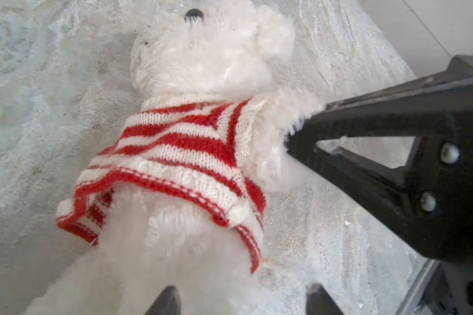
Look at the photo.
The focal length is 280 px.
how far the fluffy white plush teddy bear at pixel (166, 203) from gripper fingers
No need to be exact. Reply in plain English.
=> The fluffy white plush teddy bear sits 6 centimeters from the gripper's fingertips.
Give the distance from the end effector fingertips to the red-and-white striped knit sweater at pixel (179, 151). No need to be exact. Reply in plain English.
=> Measured at the fingertips, my distance to the red-and-white striped knit sweater is 7 centimeters.
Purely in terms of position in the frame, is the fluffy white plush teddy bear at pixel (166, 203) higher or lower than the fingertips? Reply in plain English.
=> In the frame, the fluffy white plush teddy bear at pixel (166, 203) appears higher than the fingertips.
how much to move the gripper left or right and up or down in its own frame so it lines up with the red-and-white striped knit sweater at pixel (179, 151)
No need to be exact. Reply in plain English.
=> The sideways and vertical offset from the gripper's axis to the red-and-white striped knit sweater at pixel (179, 151) is 3 centimeters to the left and 2 centimeters up.
